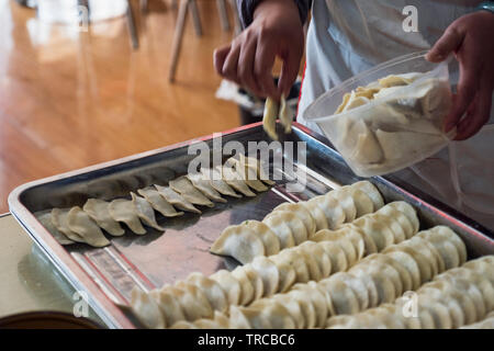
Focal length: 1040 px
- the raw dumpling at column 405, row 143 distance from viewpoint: 1.30 m
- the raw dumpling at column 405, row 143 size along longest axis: 0.08 m
